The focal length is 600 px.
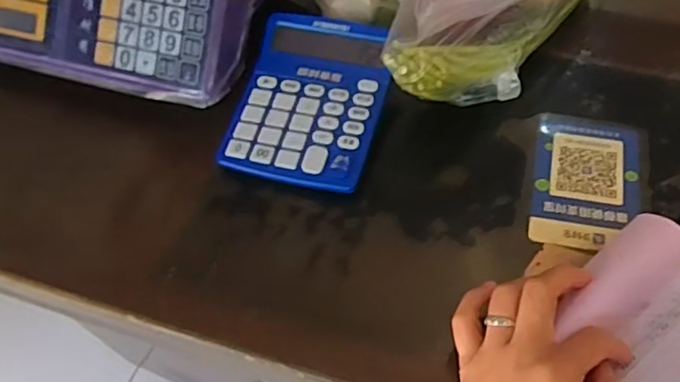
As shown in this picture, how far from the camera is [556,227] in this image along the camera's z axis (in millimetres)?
431

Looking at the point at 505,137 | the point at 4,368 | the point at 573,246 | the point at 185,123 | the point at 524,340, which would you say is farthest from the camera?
the point at 4,368

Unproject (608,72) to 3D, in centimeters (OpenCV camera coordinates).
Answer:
(24.1, -10.6, 51.5)

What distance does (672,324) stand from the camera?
0.373m

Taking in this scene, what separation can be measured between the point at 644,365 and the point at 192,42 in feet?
1.347

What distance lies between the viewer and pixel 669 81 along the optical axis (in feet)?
1.631

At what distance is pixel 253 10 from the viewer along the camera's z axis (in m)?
0.516

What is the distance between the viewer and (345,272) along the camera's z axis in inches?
17.13

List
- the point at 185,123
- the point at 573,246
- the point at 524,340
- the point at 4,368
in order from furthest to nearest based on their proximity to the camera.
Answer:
the point at 4,368 > the point at 185,123 > the point at 573,246 > the point at 524,340

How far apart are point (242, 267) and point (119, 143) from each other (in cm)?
18.3

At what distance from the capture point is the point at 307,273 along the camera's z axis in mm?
438

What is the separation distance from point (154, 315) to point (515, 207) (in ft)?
0.892

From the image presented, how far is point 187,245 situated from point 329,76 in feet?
0.587

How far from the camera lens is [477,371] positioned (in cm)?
35.2

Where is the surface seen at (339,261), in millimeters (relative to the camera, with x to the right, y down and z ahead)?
(0, 51, 440)

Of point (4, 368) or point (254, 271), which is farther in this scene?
point (4, 368)

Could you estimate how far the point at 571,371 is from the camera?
1.036 feet

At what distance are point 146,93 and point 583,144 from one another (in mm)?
364

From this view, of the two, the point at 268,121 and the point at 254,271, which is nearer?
the point at 254,271

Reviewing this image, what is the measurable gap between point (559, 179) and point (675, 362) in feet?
0.513

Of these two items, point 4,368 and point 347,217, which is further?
point 4,368

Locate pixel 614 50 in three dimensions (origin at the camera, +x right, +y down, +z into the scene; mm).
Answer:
(254, -130, 529)

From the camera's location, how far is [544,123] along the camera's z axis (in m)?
0.488
